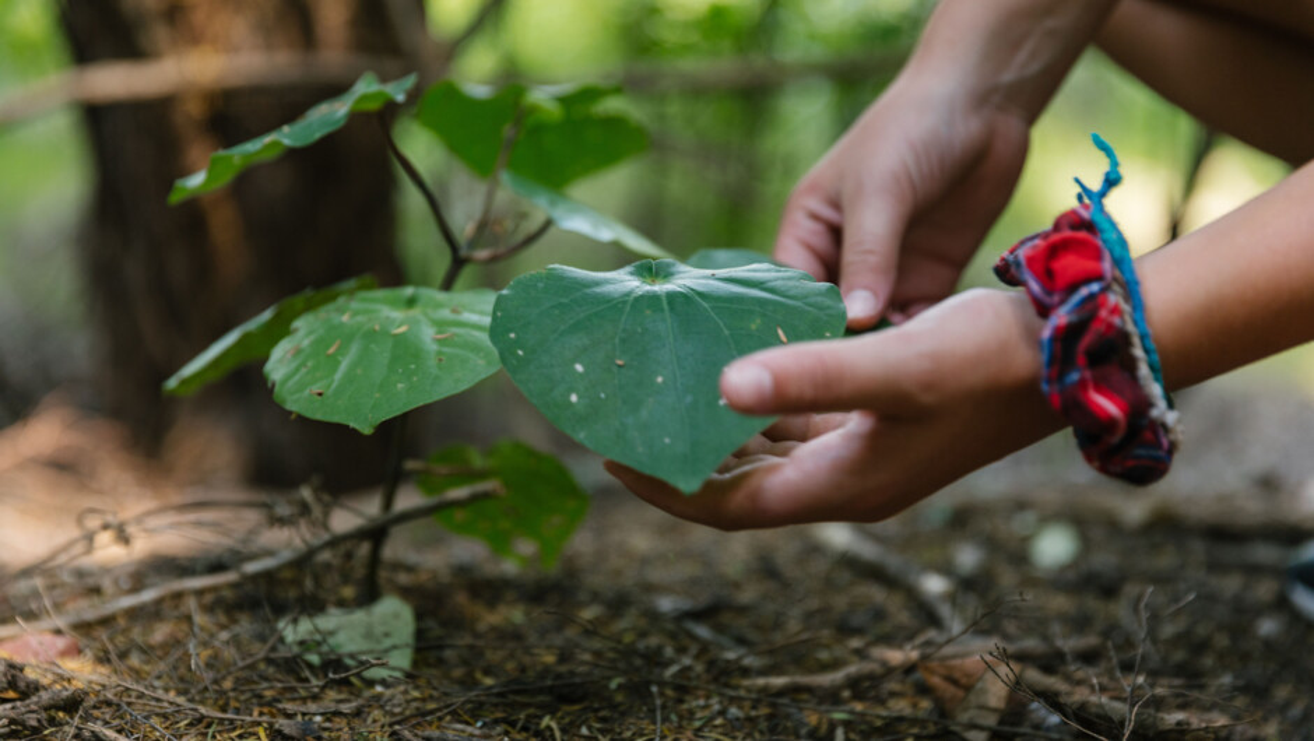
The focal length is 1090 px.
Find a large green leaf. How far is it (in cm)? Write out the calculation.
Location: (652, 353)
Edges: (506, 369), (842, 333)
Size in pixels = √((842 - 506)² + (369 - 333)²) = 338 px
Real size ≈ 11.7 cm
Distance from the camera = focal length × real size / size in pixels = 1090 × 11.7 / 338 = 37.7 cm
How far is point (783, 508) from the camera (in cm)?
37.9
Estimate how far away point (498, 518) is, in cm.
55.3
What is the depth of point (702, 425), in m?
0.35
